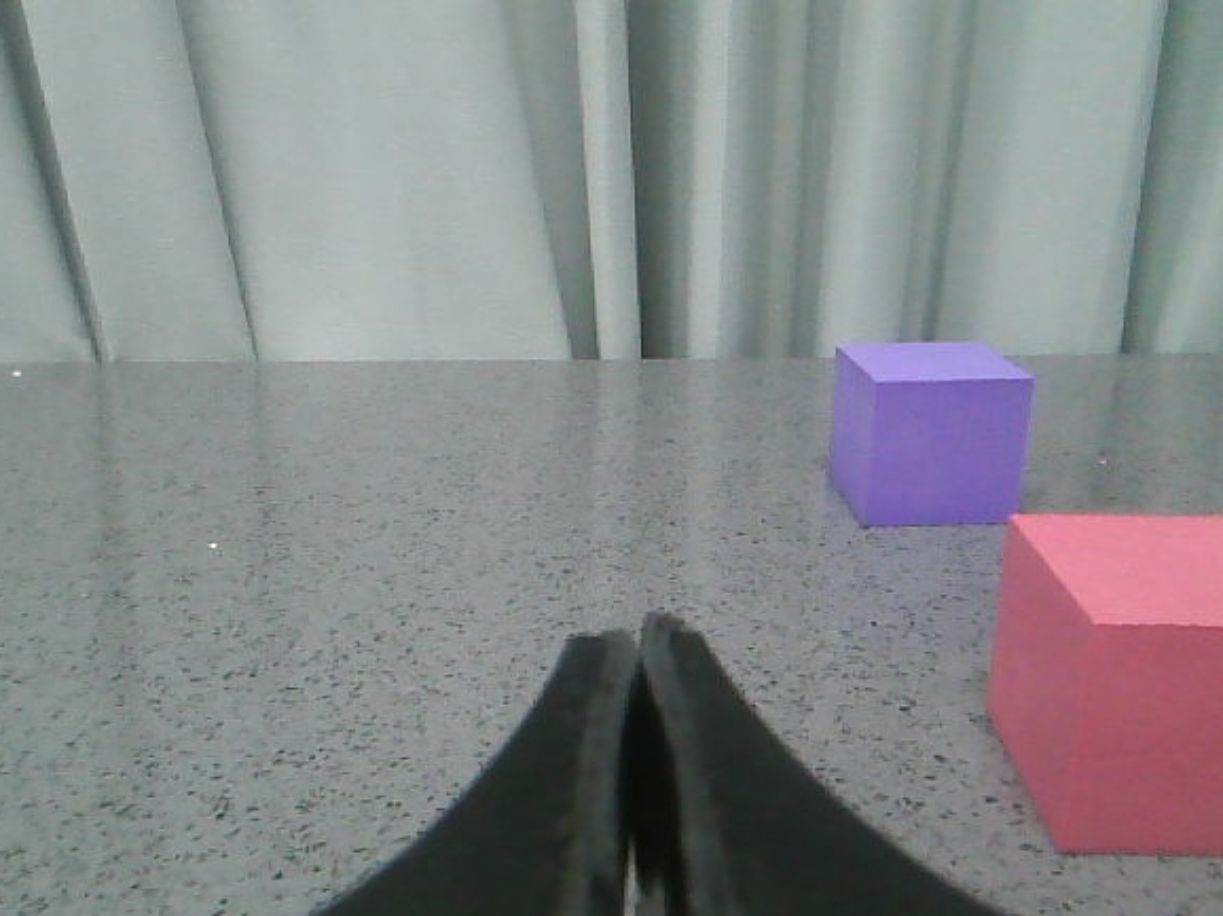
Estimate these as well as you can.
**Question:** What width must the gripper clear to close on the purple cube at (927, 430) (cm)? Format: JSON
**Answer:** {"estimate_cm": 7.9}

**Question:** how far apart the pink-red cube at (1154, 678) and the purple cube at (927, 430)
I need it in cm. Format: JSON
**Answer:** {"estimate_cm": 18.4}

